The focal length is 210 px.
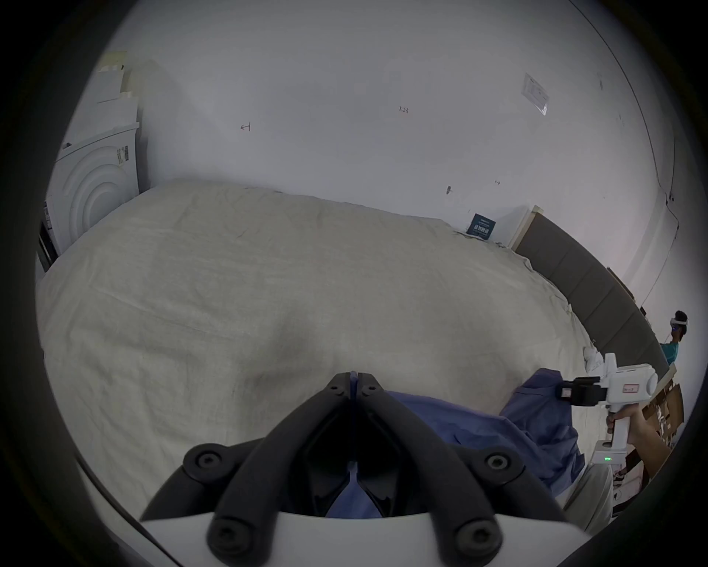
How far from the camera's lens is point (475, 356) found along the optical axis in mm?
357

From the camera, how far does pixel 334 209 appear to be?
74.3 centimetres

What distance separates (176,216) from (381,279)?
2.076 feet

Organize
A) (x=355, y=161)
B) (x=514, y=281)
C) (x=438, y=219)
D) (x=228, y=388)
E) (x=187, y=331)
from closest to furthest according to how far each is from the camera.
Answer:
1. (x=228, y=388)
2. (x=187, y=331)
3. (x=514, y=281)
4. (x=355, y=161)
5. (x=438, y=219)

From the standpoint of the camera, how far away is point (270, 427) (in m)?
0.197

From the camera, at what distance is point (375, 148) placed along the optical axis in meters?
0.780

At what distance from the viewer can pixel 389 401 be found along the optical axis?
80mm

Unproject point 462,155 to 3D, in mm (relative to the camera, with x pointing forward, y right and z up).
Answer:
(795, 519, 620)

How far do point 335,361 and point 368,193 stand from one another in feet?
2.717

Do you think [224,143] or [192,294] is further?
[224,143]

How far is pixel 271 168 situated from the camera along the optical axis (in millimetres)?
794

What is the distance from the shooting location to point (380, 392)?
0.088 m

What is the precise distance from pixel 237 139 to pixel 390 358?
1.015 meters

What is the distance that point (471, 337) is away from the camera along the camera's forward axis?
0.394 meters

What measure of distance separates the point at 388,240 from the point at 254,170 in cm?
68.9

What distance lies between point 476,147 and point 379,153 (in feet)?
1.633

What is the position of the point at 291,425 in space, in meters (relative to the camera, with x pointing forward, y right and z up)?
(0.063, -0.023, -0.052)

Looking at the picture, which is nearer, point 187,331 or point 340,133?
point 187,331

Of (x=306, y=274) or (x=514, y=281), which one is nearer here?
(x=306, y=274)

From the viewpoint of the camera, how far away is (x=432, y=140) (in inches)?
29.78

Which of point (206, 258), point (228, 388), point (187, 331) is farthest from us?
point (206, 258)

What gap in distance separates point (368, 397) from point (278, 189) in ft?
3.219

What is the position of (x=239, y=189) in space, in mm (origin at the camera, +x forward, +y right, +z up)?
(718, -473, 390)
